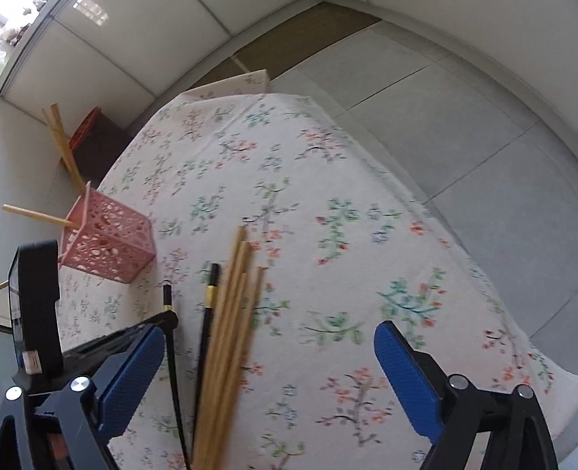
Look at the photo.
If I drew a straight line from the point at (x=190, y=146) to the point at (x=99, y=224), how long would it be? Measure in inches. 6.5
Distance to the point at (x=190, y=146) exceeds distance to the point at (x=195, y=327) by how much? Measure in inches. 4.4
Going by depth from the camera, is the point at (x=266, y=275) the nearer one relative to the point at (x=275, y=70)? Answer yes or no. Yes
At what distance from the camera does the point at (x=324, y=355) appear? Measure in inches. 6.8
What's the depth to the point at (x=295, y=363)? Measure in inches. 7.0
